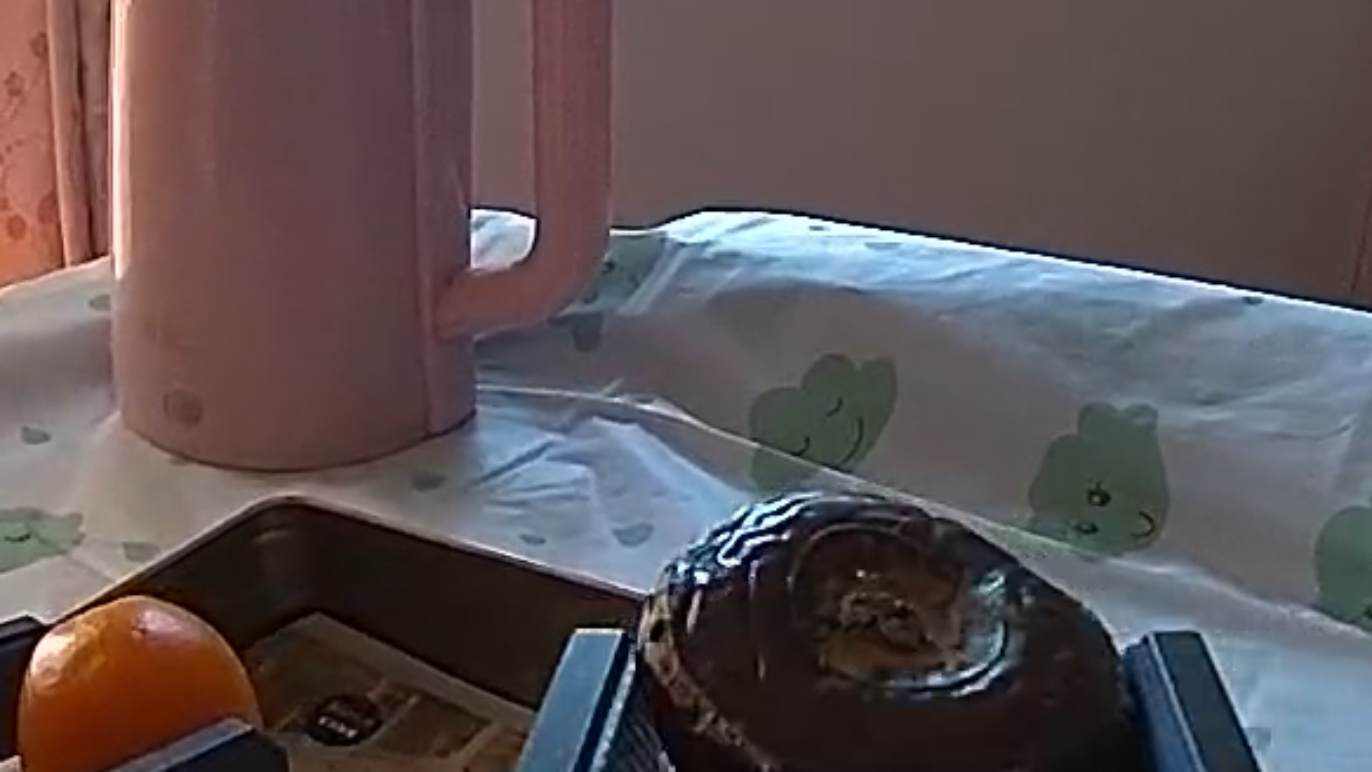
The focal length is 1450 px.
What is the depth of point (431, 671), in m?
0.351
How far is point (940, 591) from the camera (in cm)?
11.6
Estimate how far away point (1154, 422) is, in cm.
44.3
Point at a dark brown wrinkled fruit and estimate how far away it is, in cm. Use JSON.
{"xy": [888, 709], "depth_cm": 10.6}
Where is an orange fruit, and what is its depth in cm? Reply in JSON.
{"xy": [130, 676], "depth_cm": 16.4}
